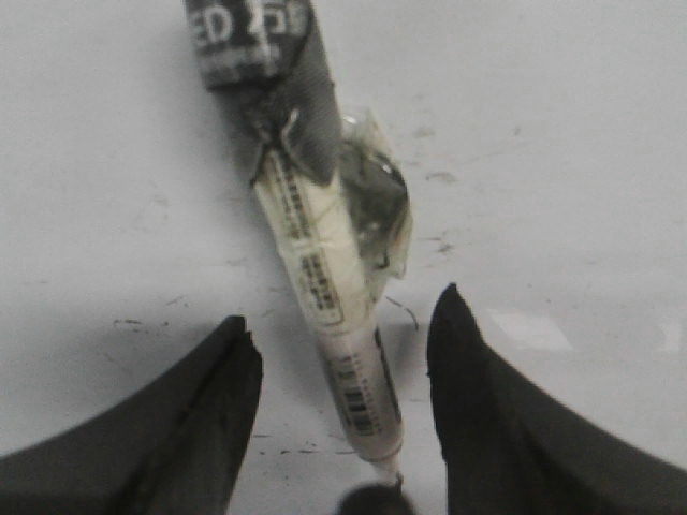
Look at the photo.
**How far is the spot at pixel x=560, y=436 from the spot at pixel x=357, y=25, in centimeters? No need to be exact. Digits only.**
8

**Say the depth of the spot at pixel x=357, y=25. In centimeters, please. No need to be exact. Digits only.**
11

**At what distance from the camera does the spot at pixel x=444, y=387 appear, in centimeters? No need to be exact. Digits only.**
12

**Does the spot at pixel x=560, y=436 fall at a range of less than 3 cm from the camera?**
no

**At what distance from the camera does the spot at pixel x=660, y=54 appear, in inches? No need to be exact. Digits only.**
4

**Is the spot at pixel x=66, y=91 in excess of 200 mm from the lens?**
no

